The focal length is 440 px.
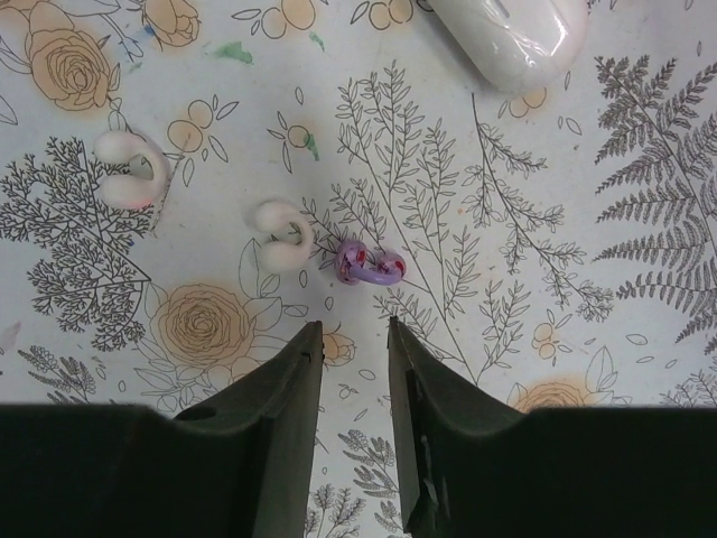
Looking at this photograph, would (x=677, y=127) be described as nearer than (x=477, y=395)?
No

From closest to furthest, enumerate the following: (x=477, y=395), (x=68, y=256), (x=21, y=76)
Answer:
(x=477, y=395) < (x=21, y=76) < (x=68, y=256)

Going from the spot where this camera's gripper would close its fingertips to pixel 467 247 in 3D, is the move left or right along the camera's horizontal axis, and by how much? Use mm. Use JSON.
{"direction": "right", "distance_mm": 48}

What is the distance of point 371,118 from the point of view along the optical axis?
0.551 feet

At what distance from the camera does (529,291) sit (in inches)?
7.79

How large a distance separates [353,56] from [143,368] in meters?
0.15

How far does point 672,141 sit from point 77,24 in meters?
0.23

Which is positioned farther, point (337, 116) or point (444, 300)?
point (444, 300)

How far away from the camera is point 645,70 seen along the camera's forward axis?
0.17m

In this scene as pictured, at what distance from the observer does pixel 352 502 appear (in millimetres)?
225

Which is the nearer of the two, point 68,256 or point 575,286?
point 68,256

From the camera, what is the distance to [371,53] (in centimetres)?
16.1

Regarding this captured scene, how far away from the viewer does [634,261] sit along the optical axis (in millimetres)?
199

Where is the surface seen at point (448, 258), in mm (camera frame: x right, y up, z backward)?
(38, 7, -189)

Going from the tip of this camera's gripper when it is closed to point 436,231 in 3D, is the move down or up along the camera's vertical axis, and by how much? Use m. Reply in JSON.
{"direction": "up", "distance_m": 0.037}

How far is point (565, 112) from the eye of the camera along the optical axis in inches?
6.89

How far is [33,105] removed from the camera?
155mm

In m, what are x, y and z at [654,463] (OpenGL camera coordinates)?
(0.021, -0.014, -0.031)

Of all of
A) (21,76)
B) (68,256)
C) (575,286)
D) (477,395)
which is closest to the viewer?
(477,395)

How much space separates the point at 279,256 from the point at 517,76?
106 mm

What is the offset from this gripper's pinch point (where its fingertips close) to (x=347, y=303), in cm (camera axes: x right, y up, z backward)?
(-0.3, 0.7, -4.1)

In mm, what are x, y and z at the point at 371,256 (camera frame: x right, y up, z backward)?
(5, 7, -185)

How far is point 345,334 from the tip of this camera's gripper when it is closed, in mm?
46

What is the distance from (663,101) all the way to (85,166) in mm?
229

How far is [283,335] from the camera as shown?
19.2 cm

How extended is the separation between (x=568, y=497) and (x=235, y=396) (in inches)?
2.58

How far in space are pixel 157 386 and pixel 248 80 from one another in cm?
13.4
